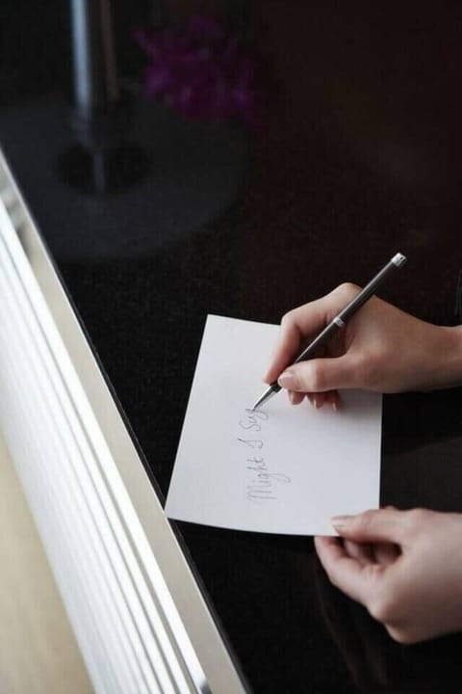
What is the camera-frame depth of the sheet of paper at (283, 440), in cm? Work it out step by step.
Edges: (275, 325), (275, 534)
True size across the line of sight ≈ 17.8 cm
Size in the image = 534 - 325 = 209 px
Focal length ≈ 860 px
Distance = focal length * true size / size in the image = 860 * 17.8 / 209 = 73.2 cm
